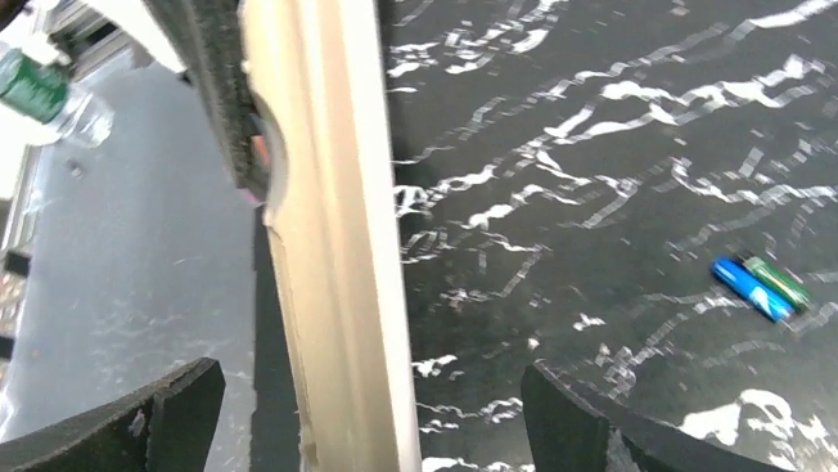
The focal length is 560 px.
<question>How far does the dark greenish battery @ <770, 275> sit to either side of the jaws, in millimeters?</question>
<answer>201mm right</answer>
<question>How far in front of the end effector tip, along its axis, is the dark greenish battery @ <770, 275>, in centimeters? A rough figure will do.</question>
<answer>~11cm</answer>
